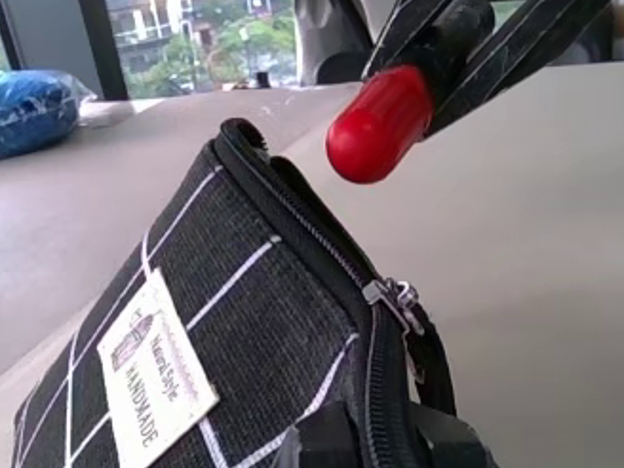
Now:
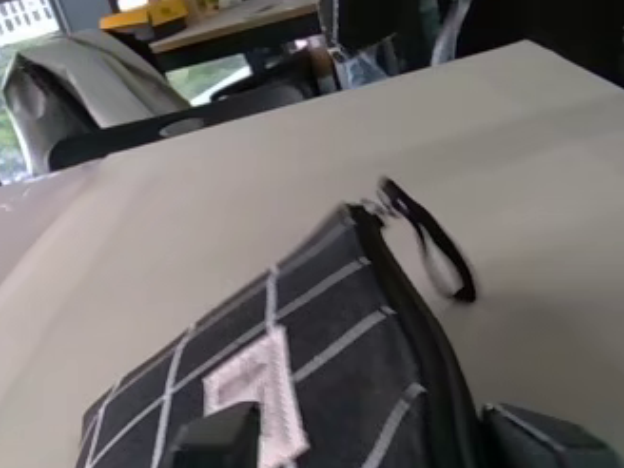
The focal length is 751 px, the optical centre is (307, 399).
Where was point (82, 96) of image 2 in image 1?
[367, 14]
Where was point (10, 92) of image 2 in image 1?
out of view
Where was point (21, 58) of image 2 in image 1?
out of view
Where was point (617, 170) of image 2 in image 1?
out of view
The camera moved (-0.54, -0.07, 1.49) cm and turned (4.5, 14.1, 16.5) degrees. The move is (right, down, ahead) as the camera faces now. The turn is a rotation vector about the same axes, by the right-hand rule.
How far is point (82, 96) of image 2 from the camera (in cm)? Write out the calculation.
Same point in image 1: (367, 14)
Lens distortion: too large to triangulate
Depth by eye: about 97.9 cm
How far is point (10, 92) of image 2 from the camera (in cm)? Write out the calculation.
Same point in image 1: out of view, so can't triangulate
Depth by eye: about 100.2 cm
